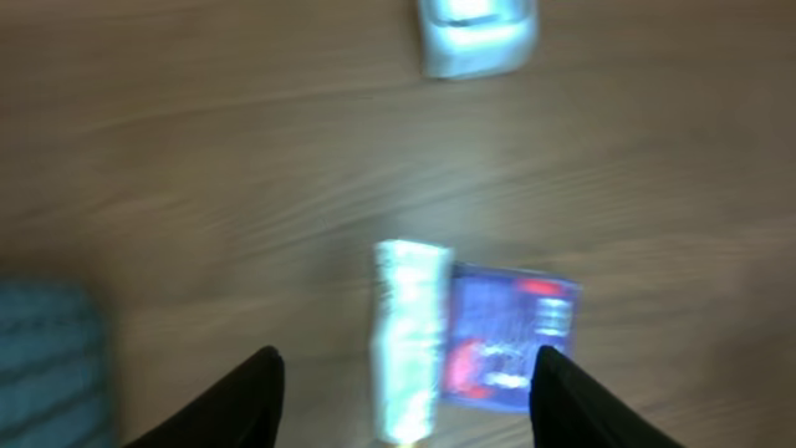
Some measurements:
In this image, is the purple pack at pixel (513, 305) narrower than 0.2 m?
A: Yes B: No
A
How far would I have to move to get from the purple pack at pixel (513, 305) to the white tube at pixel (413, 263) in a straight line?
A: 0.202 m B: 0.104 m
B
